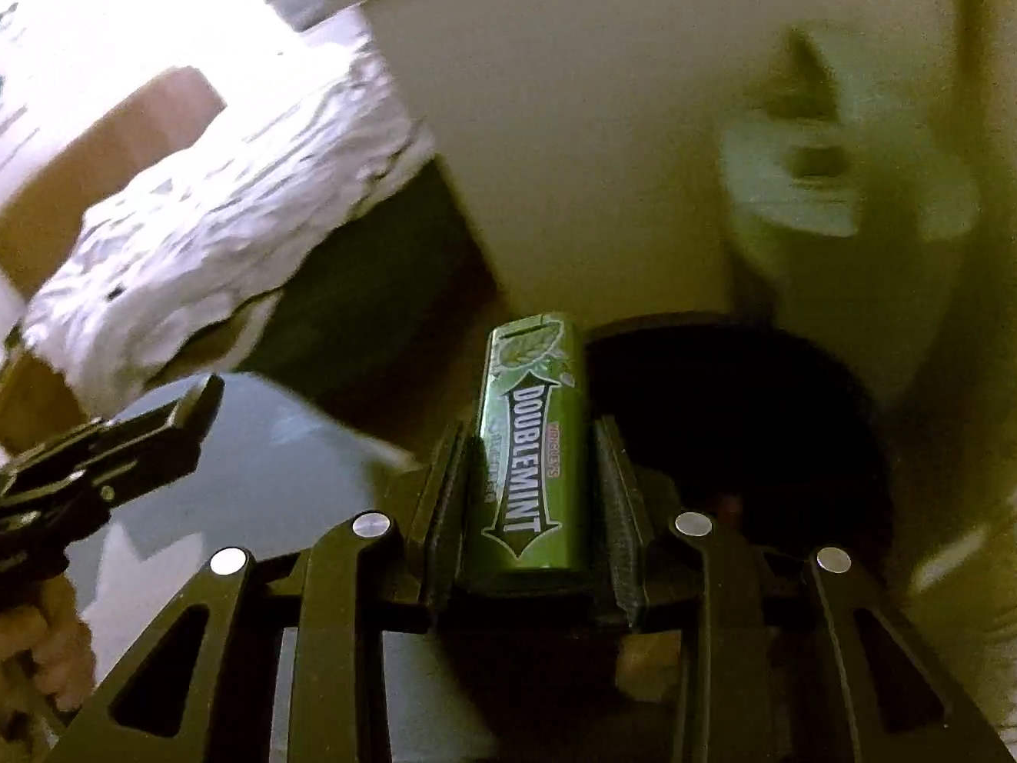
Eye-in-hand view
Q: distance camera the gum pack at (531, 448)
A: Close to 10.9 cm.
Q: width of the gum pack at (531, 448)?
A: That'd be about 2.6 cm.
